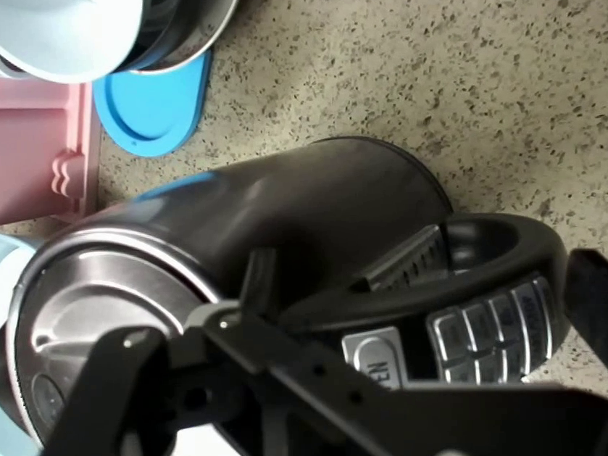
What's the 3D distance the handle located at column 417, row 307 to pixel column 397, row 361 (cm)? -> 1.7
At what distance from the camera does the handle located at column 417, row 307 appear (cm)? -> 15.4
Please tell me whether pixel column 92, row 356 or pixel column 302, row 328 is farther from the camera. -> pixel column 302, row 328
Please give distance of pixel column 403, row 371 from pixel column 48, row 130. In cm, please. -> 41.6
